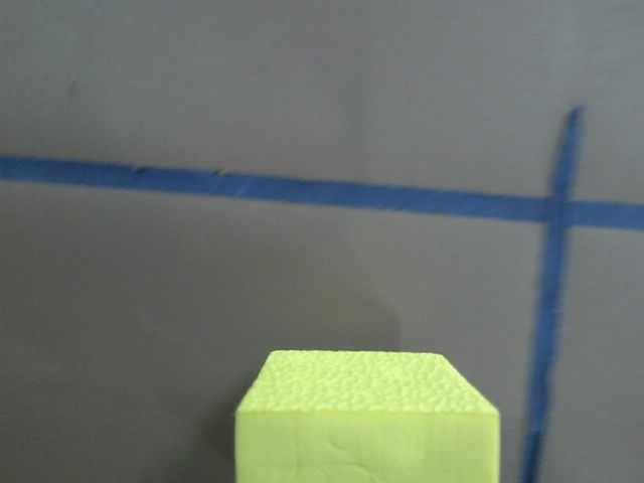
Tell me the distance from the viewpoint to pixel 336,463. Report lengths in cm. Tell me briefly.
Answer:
In this image, the depth of pixel 336,463 is roughly 10.2 centimetres.
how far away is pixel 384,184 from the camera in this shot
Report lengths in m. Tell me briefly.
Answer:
From where the picture was taken, pixel 384,184 is about 0.174 metres away.
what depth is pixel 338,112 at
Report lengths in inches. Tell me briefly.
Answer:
The range from the camera to pixel 338,112 is 6.8 inches.
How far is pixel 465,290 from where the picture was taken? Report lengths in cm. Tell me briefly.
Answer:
From the lens, pixel 465,290 is about 17.0 centimetres away.
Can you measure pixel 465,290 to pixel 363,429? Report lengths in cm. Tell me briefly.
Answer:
The straight-line distance between pixel 465,290 and pixel 363,429 is 8.4 centimetres.
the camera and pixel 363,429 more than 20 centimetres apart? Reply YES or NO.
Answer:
NO
